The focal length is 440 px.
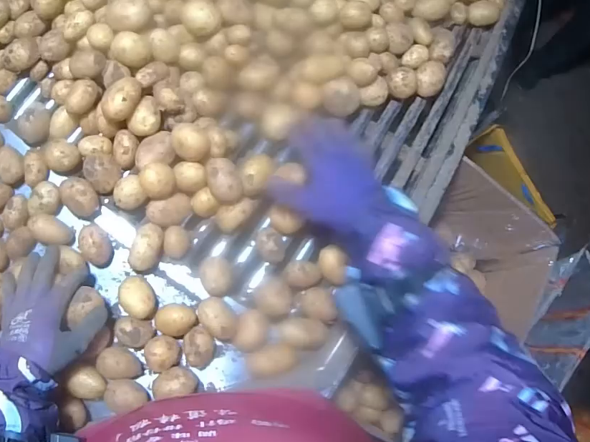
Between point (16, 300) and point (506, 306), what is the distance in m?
0.77

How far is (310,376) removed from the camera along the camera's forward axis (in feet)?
1.63

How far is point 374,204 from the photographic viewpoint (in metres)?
0.42

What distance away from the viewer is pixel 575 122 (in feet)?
4.96

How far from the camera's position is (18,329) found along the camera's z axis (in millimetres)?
379

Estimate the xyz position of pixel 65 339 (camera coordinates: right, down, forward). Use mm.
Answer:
(-234, 127, 399)

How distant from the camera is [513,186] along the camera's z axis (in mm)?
767

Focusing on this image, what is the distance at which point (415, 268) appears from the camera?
394 millimetres

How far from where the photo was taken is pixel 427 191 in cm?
58.6

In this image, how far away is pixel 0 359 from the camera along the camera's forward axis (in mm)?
335

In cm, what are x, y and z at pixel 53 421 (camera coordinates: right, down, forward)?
(-23.1, 20.2, 35.2)

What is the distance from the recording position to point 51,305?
404 millimetres

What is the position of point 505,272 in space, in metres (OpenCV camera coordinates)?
(0.375, 0.097, 0.721)
